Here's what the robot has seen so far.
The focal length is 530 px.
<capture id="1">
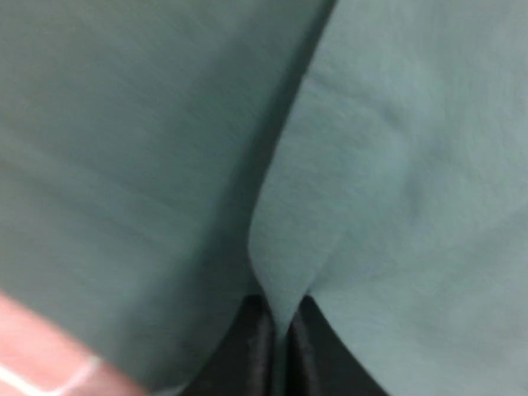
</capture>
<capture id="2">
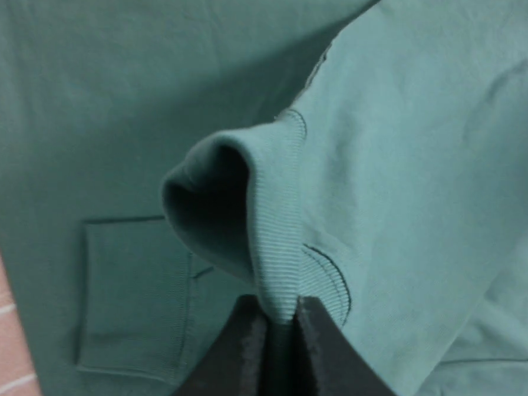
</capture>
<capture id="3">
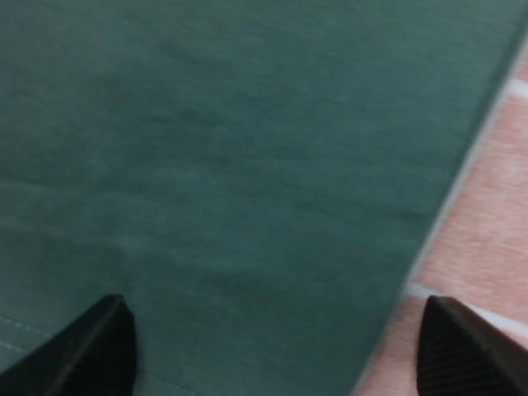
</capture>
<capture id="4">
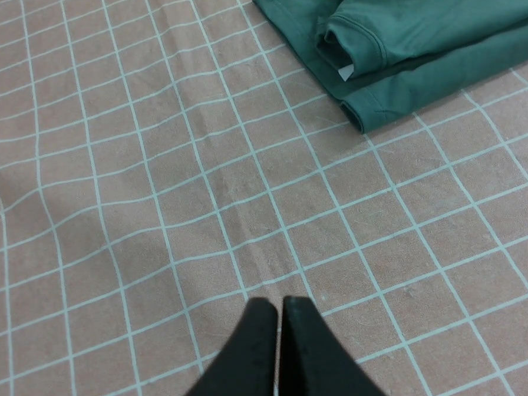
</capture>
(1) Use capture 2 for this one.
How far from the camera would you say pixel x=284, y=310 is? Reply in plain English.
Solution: 105 mm.
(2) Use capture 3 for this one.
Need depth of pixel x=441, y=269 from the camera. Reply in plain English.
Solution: Somewhere near 116 mm.
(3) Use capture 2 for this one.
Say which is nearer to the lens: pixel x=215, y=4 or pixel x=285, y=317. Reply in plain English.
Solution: I'd say pixel x=285, y=317.
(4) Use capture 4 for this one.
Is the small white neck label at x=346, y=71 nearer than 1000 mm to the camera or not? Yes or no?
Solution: Yes
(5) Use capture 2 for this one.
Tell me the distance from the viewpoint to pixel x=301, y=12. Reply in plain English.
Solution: Depth: 337 mm.
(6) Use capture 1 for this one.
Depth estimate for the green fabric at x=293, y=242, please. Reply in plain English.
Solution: The green fabric at x=293, y=242 sits about 122 mm away.
